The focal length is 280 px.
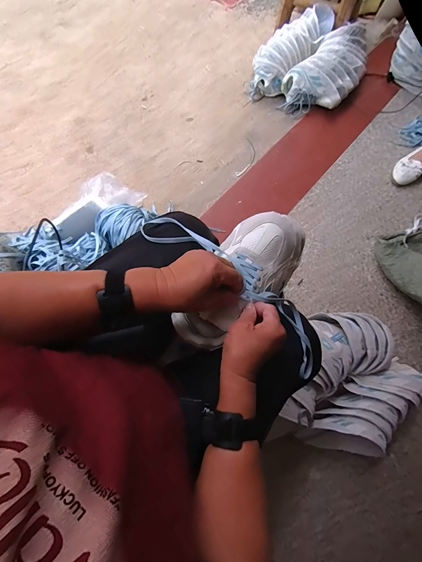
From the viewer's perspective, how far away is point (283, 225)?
16.71 inches

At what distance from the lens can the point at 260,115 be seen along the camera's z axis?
1.12 m

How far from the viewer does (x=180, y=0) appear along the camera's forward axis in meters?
1.31

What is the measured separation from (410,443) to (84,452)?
0.97m

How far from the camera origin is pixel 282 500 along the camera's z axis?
0.73 metres

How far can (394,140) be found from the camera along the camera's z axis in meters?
1.10

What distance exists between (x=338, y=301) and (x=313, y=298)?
83mm

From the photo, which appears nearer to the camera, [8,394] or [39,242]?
[8,394]

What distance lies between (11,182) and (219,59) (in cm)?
99.6

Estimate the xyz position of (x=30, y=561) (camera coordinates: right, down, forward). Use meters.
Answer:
(-0.098, 0.152, 0.151)

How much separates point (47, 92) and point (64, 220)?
2.506 feet

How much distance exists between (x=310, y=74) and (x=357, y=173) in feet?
1.28

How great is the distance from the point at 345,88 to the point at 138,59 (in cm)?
87.3

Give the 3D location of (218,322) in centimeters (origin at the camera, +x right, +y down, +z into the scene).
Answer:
(1.1, 6.0, 39.9)

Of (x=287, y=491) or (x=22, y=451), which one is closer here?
(x=22, y=451)

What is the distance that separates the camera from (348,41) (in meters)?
1.03

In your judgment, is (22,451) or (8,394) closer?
(22,451)

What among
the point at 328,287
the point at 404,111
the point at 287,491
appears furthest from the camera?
the point at 404,111

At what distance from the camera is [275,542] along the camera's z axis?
2.309 feet

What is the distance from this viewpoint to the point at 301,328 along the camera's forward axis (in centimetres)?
43.1

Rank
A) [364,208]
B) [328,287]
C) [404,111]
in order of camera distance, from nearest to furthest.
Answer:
[328,287] → [364,208] → [404,111]

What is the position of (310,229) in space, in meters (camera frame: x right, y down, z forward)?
(0.348, -0.179, 0.971)

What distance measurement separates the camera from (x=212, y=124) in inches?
43.10
